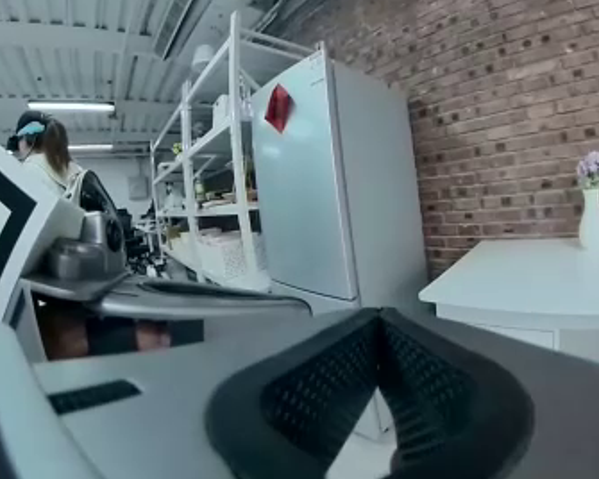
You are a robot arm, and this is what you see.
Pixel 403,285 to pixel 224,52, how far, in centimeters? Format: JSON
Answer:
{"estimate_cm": 153.3}
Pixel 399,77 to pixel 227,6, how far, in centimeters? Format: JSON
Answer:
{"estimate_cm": 174.2}
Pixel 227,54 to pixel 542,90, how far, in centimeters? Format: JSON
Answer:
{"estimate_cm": 161.5}
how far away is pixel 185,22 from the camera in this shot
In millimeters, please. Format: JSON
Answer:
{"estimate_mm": 2110}
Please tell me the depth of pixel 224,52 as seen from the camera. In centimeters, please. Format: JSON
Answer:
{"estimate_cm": 132.8}
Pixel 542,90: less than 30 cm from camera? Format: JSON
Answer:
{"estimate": false}
